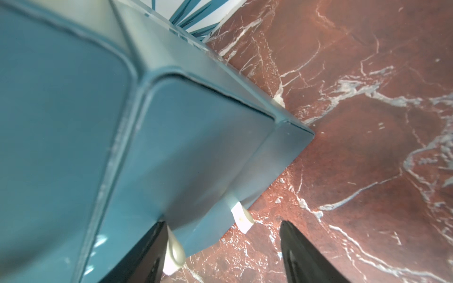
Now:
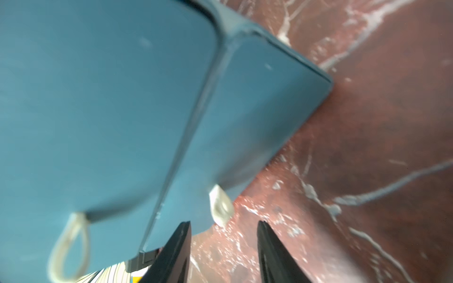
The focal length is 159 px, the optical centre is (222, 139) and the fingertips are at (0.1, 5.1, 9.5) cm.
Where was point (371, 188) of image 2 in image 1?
[340, 199]
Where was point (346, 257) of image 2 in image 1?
[328, 244]
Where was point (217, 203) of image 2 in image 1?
[241, 216]
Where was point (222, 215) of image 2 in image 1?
[245, 225]
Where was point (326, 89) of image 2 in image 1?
[311, 139]
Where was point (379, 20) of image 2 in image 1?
[337, 102]
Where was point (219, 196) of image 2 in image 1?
[242, 210]
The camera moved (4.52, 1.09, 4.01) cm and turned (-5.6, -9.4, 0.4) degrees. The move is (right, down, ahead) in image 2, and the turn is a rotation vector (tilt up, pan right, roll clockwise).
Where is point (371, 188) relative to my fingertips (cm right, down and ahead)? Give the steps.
In image 1: (340, 199)
Lens distortion: small, but non-square pixels can throw off triangulation
Depth by eye ≈ 7.8 cm
Right of the camera = (x - centre x) · depth / focal length = (371 - 222) · 7.8 / 159 = 7.3 cm
Down from the camera = (y - centre y) · depth / focal length = (188 - 139) · 7.8 / 159 = 2.4 cm
From the fingertips = (right, down, depth) - fingertips = (7.3, 2.4, 7.8) - (0.1, 5.1, 9.5) = (7.2, -2.7, -1.7) cm
Would closing now pinch that exact spot? no
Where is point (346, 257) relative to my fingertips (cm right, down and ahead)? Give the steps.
In image 1: (328, 244)
Lens distortion: small
Corrected for the turn = (328, 244) rotated by (5.6, 9.4, -0.4) degrees = (363, 234)
Shift in y = 234 - 257 = -23 px
Pixels from centre = 234 - 139 = 95 px
Depth = (focal length · move down - pixels from centre · move ahead) / shift = (159 · 1.09 - 95 · 4.01) / (-23) = (173.31 - 380.95) / (-23) = -207.64 / (-23) = 9.0 cm
Right of the camera ≈ 7.0 cm
Down from the camera ≈ 6.3 cm
From the fingertips = (right, down, depth) - fingertips = (7.0, 6.3, 9.0) - (0.1, 5.1, 9.5) = (6.9, 1.2, -0.5) cm
Would closing now pinch that exact spot? no
